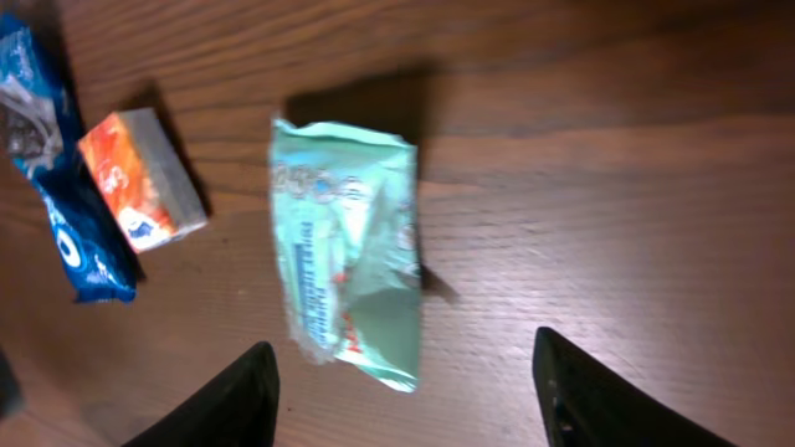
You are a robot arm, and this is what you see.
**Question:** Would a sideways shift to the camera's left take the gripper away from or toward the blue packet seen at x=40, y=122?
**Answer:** toward

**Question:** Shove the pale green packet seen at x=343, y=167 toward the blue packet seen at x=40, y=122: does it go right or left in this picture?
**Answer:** left

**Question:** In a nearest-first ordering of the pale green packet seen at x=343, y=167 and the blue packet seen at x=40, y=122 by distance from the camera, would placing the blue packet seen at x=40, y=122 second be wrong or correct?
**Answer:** correct

